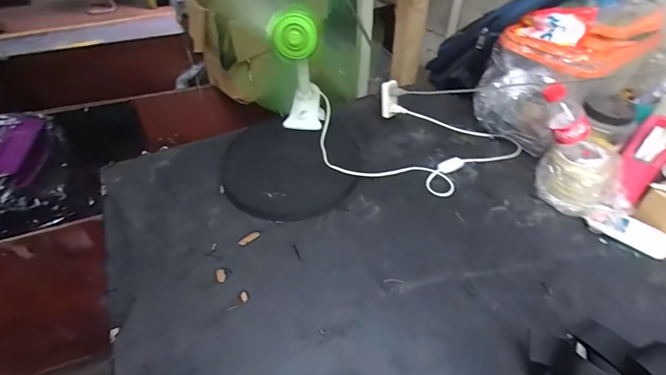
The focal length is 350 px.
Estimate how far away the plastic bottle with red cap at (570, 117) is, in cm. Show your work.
Edge pixels: (554, 83), (581, 158)
Actual size ≈ 13.6 cm
Apparent size = √((581 - 554)² + (158 - 83)²) = 80 px
Distance = focal length · actual size / apparent size = 350 · 13.6 / 80 = 59.5 cm
